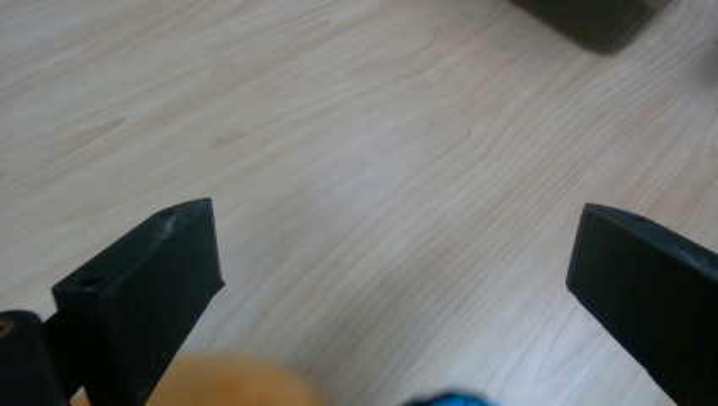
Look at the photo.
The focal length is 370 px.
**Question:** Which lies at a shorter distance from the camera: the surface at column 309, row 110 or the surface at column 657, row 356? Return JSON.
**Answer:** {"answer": "surface at column 657, row 356"}

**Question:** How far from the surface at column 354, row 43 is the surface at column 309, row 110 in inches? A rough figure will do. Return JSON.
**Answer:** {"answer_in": 3}

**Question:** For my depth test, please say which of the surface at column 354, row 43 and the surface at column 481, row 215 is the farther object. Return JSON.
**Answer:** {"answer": "surface at column 354, row 43"}

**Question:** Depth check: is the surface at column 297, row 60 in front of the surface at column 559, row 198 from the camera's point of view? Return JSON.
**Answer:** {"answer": false}

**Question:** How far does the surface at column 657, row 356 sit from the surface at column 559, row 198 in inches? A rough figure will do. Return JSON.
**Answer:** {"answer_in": 8}

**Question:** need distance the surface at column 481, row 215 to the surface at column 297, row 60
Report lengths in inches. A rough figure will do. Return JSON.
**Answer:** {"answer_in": 7}

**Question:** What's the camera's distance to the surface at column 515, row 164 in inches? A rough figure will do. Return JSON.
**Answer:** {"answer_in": 10}

